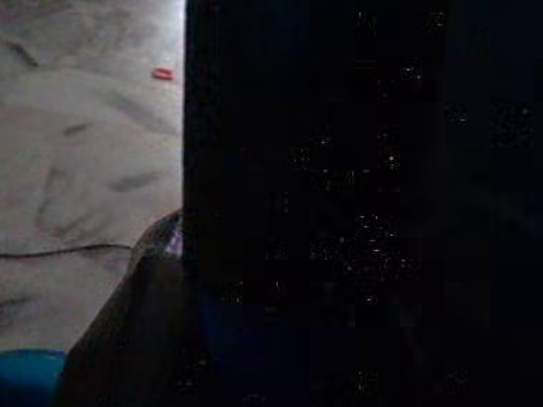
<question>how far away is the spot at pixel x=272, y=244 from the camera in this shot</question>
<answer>68 mm.</answer>
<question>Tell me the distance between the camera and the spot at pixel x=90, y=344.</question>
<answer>68 mm.</answer>
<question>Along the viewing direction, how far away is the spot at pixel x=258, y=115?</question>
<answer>61 mm.</answer>
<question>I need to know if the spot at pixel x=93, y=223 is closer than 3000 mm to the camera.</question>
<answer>Yes.</answer>
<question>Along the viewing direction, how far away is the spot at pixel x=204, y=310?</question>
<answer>70 mm.</answer>
